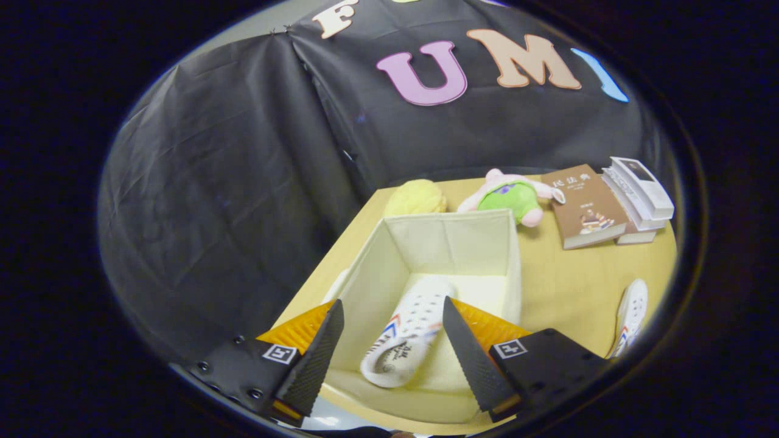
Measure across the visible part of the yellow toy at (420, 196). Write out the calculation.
Physical size: about 13.1 cm
Opposite edges: (389, 198), (443, 195)
Size in pixels = sqrt((443 - 389)^2 + (198 - 195)^2) = 54 px
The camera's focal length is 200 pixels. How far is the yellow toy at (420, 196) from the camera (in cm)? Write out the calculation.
Distance = focal length * physical size / size in pixels = 200 * 13.1 / 54 = 48.5 cm
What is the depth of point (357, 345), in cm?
23.1
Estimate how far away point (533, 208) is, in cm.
30.7
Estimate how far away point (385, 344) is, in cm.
21.5
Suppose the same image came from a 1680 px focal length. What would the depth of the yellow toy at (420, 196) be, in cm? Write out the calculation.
Distance = focal length * physical size / size in pixels = 1680 * 13.1 / 54 = 407.6 cm
